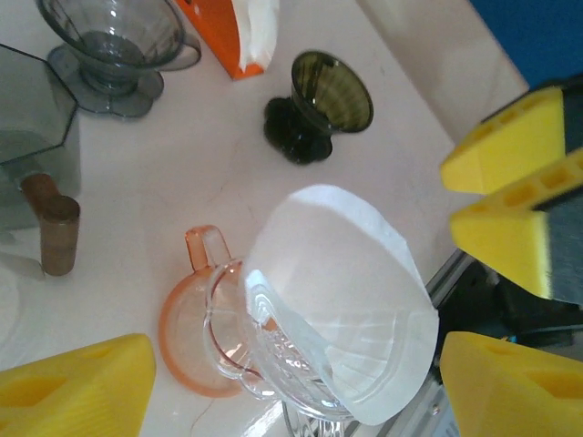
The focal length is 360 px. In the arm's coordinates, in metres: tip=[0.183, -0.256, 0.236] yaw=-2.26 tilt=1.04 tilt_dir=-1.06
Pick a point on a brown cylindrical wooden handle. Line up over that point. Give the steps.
Brown cylindrical wooden handle: pixel (55, 233)
Going straight down, the gripper lands at: (143, 387)
Gap right in the image ~ -0.075 m
Gap up in the image ~ 0.073 m
Image right, in the arm's axes = (cos(yaw), sin(yaw)) = (cos(-2.26), sin(-2.26)) = (-0.636, -0.772)
Image up, in the arm's axes = (-sin(yaw), cos(yaw)) = (0.772, -0.636)
Move = gap right * image right + gap up * image up = -0.075 * (-0.636, -0.772) + 0.073 * (0.772, -0.636) = (0.104, 0.011) m
New position = tip + move = (0.183, -0.256) + (0.104, 0.011) = (0.287, -0.245) m
Length of the move = sqrt(0.104**2 + 0.011**2) = 0.105 m
Lined up already (within 0.02 m)? 0.105 >= 0.02, so no
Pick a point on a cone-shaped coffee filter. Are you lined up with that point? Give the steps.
Cone-shaped coffee filter: pixel (341, 287)
Going straight down, the gripper lands at: (143, 387)
Gap right in the image ~ 0.074 m
Gap up in the image ~ 0.047 m
Image right, in the arm's axes = (cos(yaw), sin(yaw)) = (cos(-2.26), sin(-2.26)) = (-0.636, -0.772)
Image up, in the arm's axes = (-sin(yaw), cos(yaw)) = (0.772, -0.636)
Move = gap right * image right + gap up * image up = 0.074 * (-0.636, -0.772) + 0.047 * (0.772, -0.636) = (-0.011, -0.087) m
New position = tip + move = (0.183, -0.256) + (-0.011, -0.087) = (0.172, -0.343) m
Length of the move = sqrt((-0.011)**2 + (-0.087)**2) = 0.088 m
Lined up (within 0.02 m)? 0.088 >= 0.02, so no
